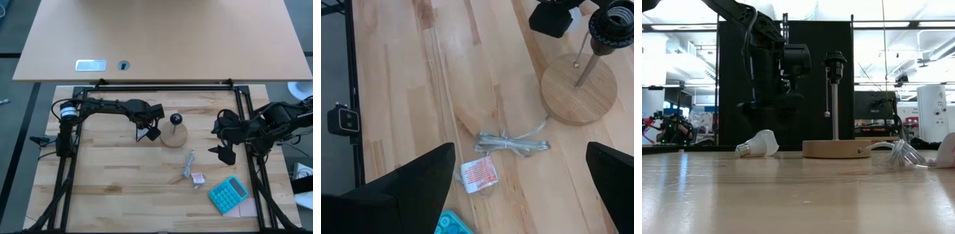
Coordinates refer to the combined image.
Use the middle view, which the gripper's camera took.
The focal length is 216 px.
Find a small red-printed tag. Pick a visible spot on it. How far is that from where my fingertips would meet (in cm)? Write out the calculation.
Where the fingertips would meet: at (528, 152), depth ~ 10.9 cm
Small red-printed tag: at (477, 175), depth ~ 38.0 cm
Forward = object depth - fingertip depth = 38.0 - 10.9 = 27.1 cm
Right of the fingertips ~ -6.3 cm
Down from the fingertips ~ 8.6 cm
Total distance = sqrt(forward**2 + right**2 + down**2) = sqrt(27.1**2 + (-6.3)**2 + 8.6**2) = 29.1 cm
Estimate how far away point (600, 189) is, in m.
0.097
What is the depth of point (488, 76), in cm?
45.6
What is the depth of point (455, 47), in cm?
48.2
